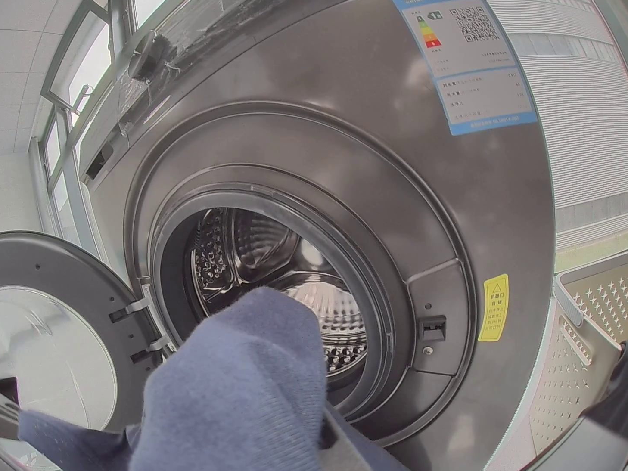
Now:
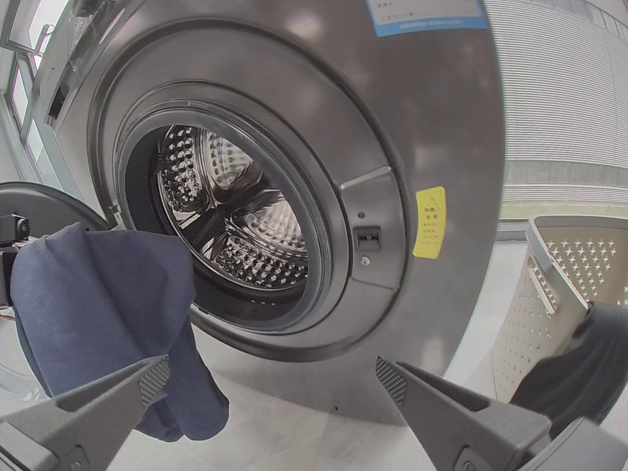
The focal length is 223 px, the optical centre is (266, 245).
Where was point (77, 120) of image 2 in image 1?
[117, 185]
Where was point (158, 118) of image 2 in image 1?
[211, 198]
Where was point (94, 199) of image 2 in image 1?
[122, 266]
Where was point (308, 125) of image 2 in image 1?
[377, 217]
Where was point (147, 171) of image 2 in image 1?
[183, 246]
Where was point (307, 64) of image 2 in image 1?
[381, 158]
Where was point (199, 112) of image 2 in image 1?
[258, 196]
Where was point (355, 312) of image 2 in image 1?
[410, 402]
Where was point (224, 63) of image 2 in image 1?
[291, 149]
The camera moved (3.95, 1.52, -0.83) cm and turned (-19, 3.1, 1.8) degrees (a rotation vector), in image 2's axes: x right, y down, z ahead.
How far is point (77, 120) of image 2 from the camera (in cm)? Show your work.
In image 1: (117, 185)
Lens distortion: too large to triangulate
Estimated depth ≈ 24.2 cm
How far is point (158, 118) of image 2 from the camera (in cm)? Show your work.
In image 1: (211, 198)
Lens distortion: too large to triangulate
Estimated depth ≈ 18.8 cm
